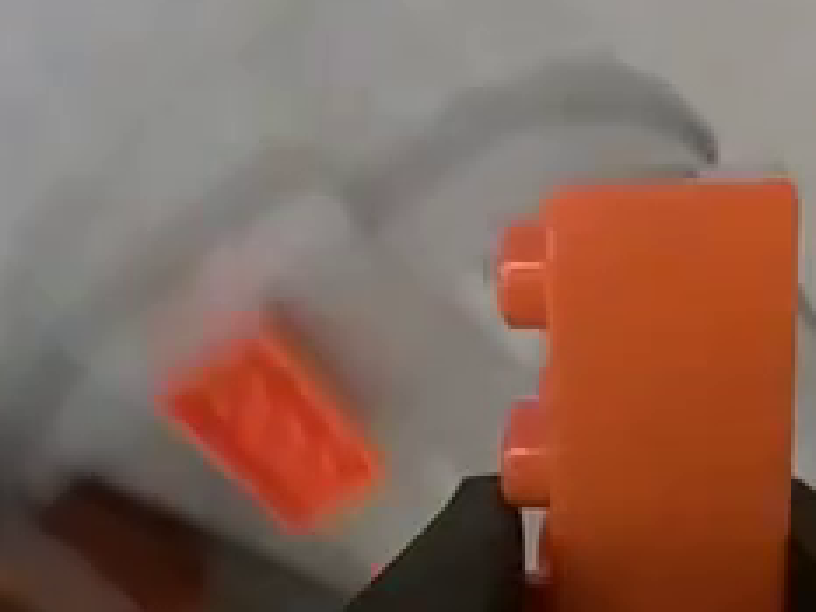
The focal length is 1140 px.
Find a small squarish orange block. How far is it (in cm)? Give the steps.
Location: (246, 400)
Endpoints: (231, 474), (323, 383)
Size in pixels = sqrt((323 - 231)^2 + (474 - 383)^2) = 129 px
Physical size: about 3.4 cm
Distance from the camera = focal length * physical size / size in pixels = 1140 * 3.4 / 129 = 30.0 cm
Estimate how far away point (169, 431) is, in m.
0.311
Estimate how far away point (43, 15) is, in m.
0.238
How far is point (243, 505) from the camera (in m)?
0.333
